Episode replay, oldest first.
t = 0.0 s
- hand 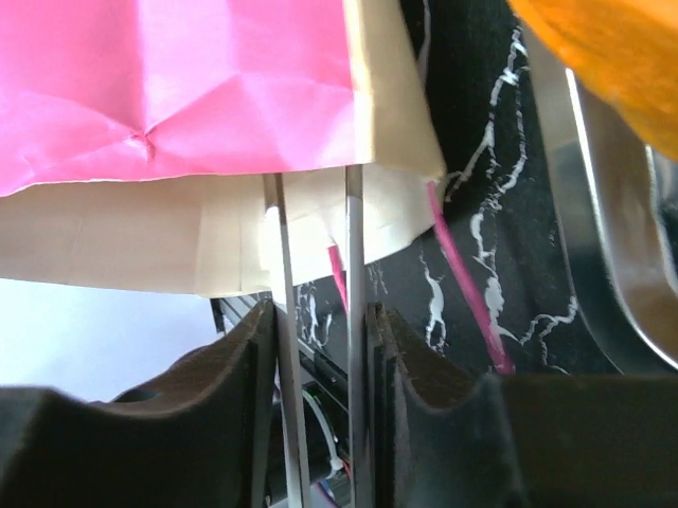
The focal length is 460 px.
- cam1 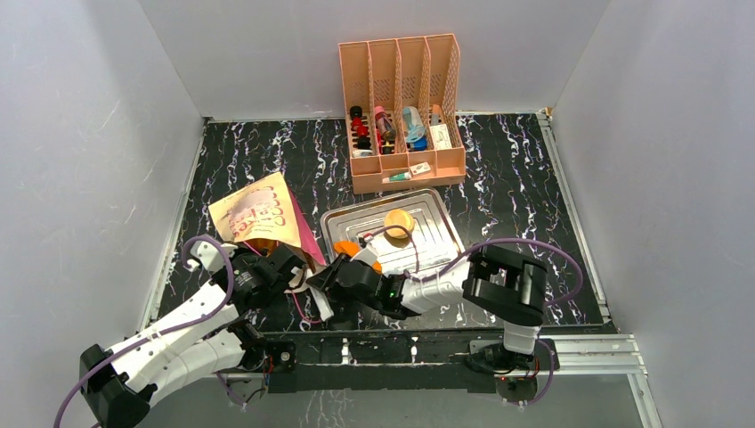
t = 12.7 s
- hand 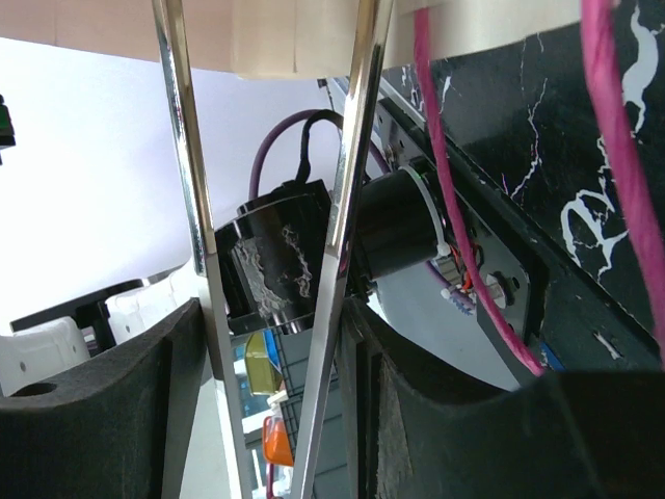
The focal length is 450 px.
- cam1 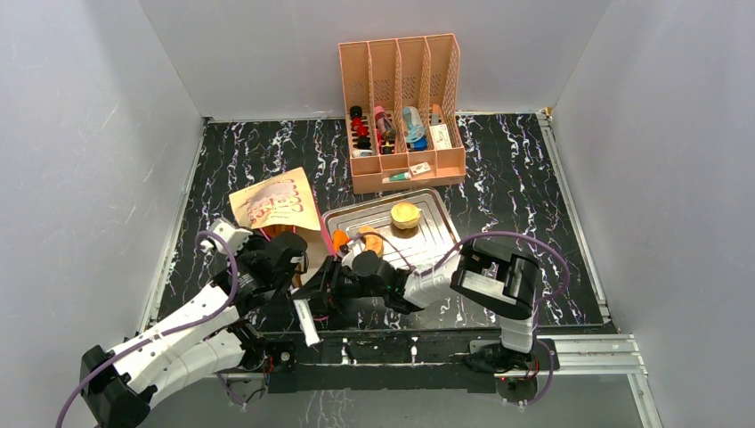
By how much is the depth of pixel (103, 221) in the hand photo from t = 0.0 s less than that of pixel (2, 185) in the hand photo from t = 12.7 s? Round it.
27 cm.
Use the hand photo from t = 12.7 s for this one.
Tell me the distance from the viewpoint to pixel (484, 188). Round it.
~24 cm.
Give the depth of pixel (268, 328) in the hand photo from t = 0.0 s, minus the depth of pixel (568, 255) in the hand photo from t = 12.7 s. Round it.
-5 cm.
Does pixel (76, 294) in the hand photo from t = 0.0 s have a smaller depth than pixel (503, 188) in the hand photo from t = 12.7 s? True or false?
False.
